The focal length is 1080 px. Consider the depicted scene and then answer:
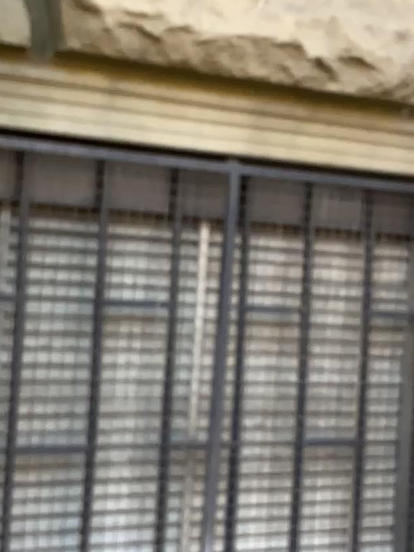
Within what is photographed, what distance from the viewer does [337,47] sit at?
2.67m

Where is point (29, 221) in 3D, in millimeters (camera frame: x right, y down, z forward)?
(-431, -133, 2674)

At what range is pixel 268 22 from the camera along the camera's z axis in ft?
8.47

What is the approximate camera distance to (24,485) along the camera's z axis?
268cm

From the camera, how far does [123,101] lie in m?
2.62

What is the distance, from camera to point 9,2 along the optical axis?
95.6 inches

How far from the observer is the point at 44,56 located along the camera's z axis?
98.1 inches

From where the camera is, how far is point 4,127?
2.53 metres

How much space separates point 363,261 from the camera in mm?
3064

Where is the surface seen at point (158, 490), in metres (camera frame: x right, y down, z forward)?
(-0.13, 0.57, 2.87)

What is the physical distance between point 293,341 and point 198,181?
0.54 m

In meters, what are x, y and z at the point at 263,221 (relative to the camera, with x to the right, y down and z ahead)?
(0.15, -0.15, 2.92)

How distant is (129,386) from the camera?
283 cm
